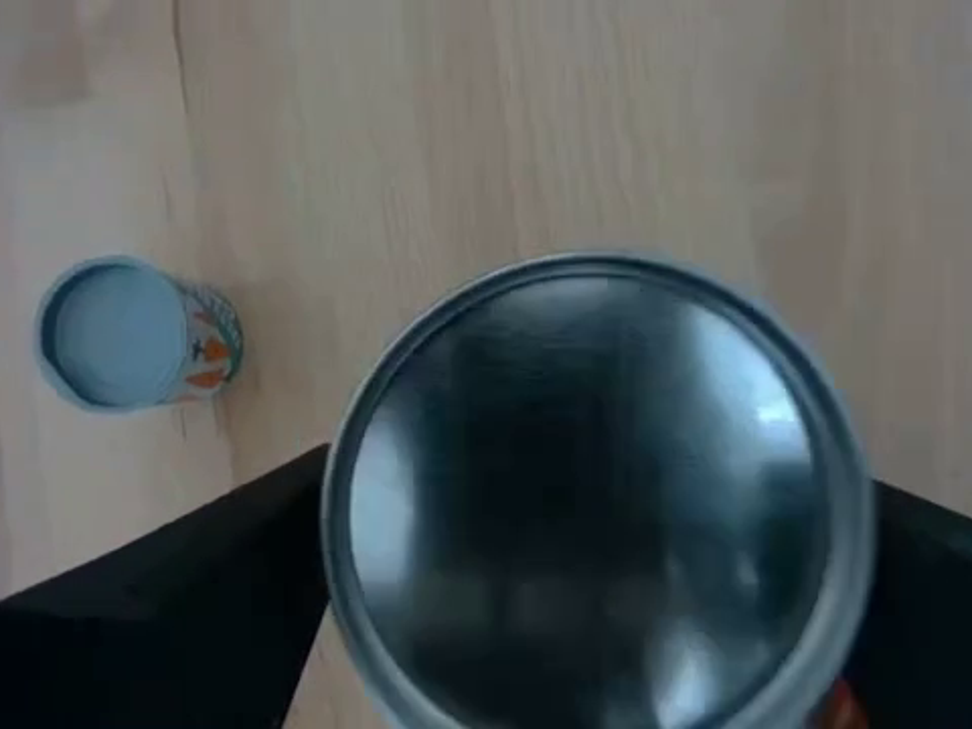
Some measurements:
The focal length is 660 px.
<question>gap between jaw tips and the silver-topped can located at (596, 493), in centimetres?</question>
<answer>2.5</answer>
